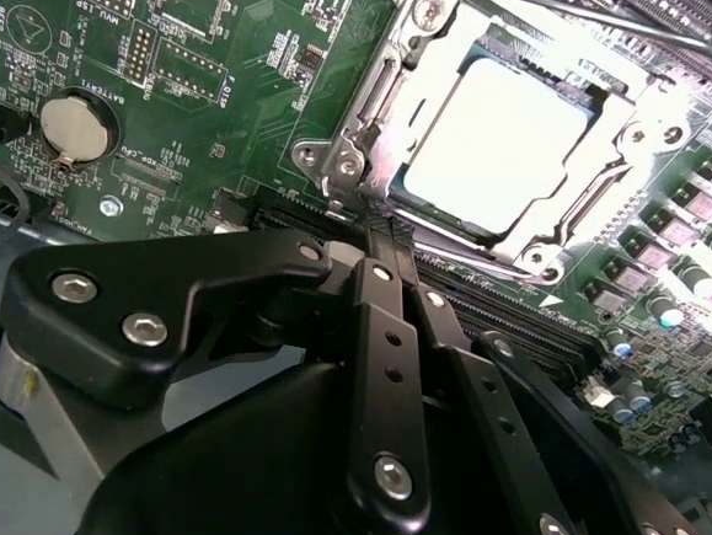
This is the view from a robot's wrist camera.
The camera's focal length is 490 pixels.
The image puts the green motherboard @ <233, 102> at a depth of 14.4cm.
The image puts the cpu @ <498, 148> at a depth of 14.2cm.
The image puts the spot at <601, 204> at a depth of 15.5cm.
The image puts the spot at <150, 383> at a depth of 6.7cm.
